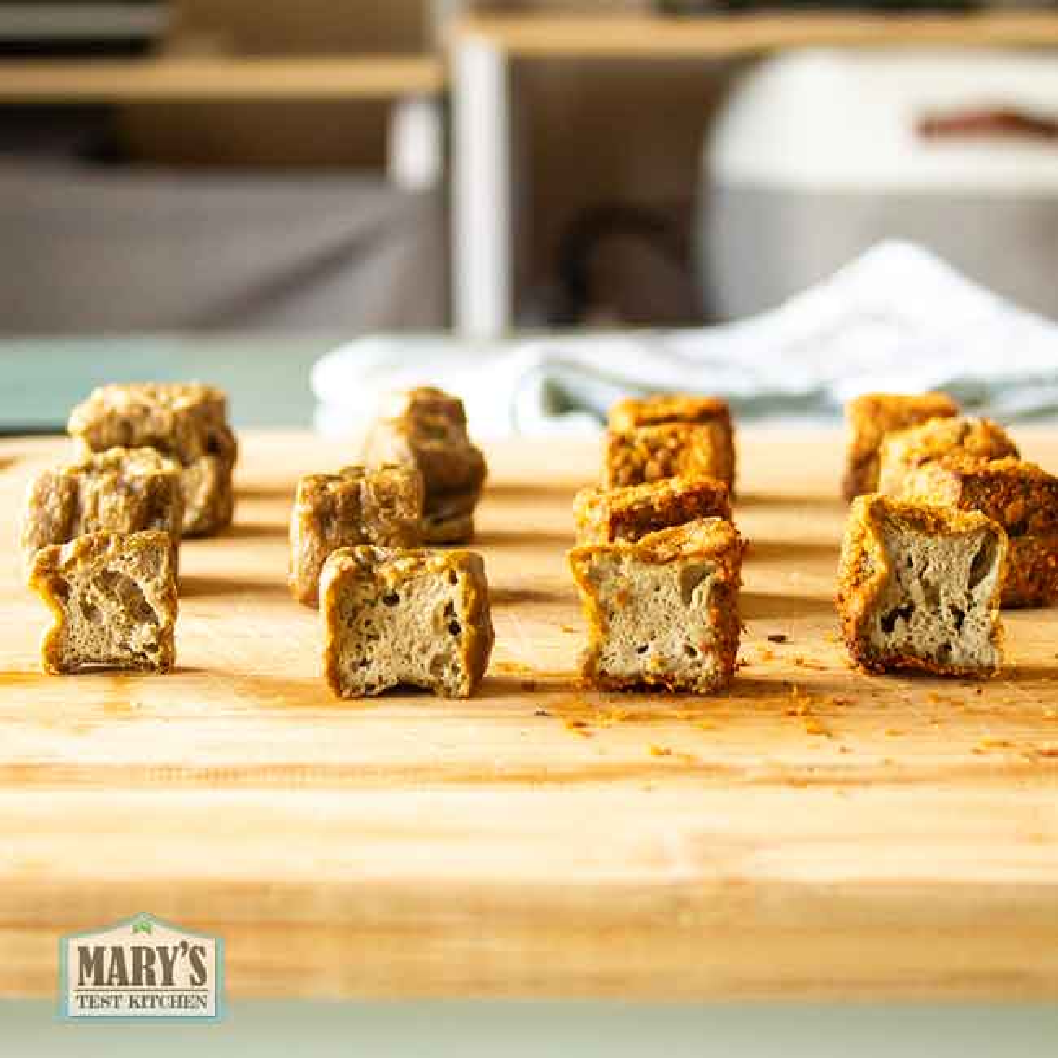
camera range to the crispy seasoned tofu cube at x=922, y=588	39.3 centimetres
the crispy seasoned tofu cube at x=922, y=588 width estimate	2.5 centimetres
